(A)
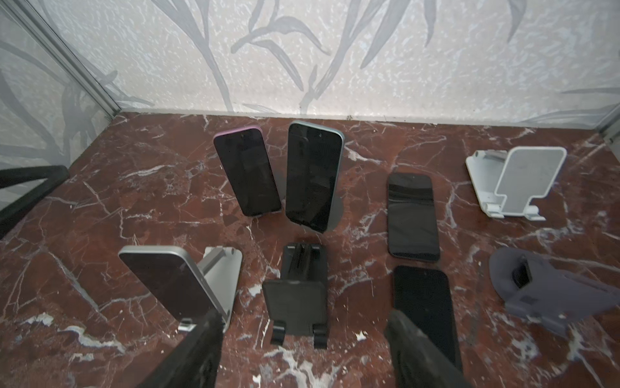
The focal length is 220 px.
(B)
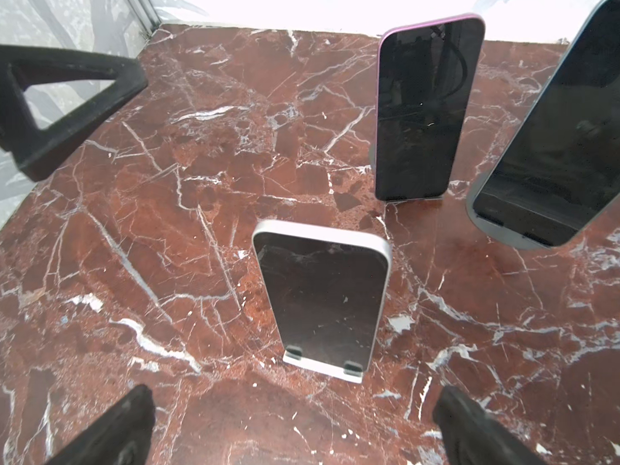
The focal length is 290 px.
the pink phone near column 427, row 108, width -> Roughly 7.1 cm.
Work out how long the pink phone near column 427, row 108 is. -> Roughly 14.5 cm.
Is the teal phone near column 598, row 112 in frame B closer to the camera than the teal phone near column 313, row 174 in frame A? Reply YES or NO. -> YES.
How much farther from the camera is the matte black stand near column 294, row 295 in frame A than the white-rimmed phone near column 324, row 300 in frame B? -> 6.2 cm.
